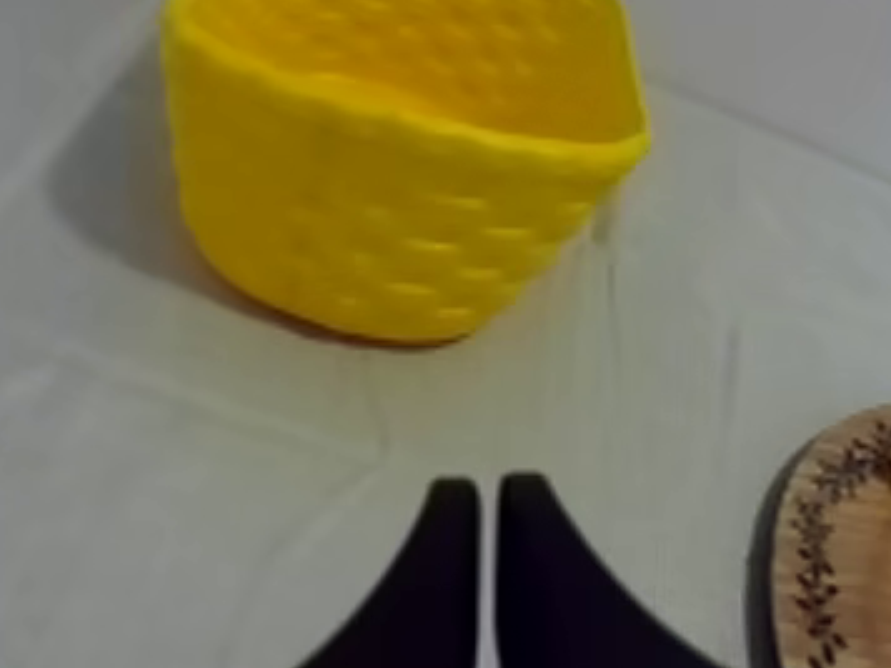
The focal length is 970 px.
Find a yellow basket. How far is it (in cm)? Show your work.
Pixel: (379, 188)
Edges: (163, 37), (600, 198)
Apparent span = sqrt((600 - 163)**2 + (198 - 37)**2) = 466 px
True span ~ 17.3 cm
Depth = focal length * true span / apparent span = 970 * 17.3 / 466 = 36.0 cm
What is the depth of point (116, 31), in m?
0.535
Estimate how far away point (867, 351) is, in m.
0.523
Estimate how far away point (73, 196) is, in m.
0.423
